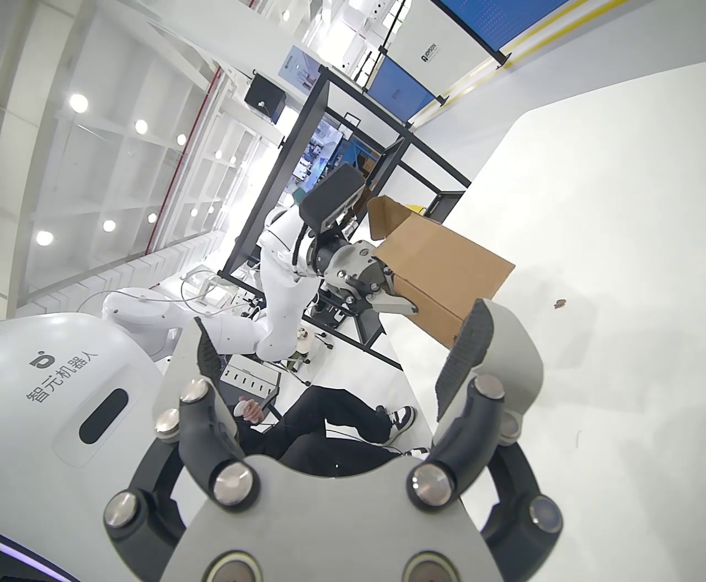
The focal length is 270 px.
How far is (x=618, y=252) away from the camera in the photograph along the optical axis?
0.898 ft

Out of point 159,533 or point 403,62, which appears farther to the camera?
point 403,62

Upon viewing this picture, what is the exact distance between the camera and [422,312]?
0.899 feet

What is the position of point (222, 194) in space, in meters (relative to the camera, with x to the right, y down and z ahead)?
(-2.402, -2.041, 5.312)

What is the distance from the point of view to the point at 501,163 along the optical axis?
0.552 metres

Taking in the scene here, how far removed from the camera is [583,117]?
1.280ft

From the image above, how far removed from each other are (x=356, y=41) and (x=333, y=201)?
17.940 ft

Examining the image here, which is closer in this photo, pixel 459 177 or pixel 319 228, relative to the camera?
pixel 319 228

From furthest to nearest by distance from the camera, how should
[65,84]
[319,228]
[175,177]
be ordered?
1. [175,177]
2. [65,84]
3. [319,228]

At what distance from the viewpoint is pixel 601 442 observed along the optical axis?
0.218 m

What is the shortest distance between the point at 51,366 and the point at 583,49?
102.54 inches

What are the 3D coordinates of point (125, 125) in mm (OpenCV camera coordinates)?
(-2931, -2354, 3429)

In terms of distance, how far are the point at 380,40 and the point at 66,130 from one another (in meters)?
4.407

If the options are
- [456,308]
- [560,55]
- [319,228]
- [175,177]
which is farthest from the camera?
[175,177]

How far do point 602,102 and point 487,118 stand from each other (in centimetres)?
225.4

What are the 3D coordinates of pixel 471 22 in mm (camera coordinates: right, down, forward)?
(1213, -2529, 2172)

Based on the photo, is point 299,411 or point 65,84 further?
point 65,84

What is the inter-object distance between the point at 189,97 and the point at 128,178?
5.445 ft

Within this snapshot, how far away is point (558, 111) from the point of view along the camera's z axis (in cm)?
45.5

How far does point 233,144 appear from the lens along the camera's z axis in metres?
4.908

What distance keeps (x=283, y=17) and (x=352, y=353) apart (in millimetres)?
5012

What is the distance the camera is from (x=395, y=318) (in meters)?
0.658

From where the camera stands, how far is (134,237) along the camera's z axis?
171.50 inches
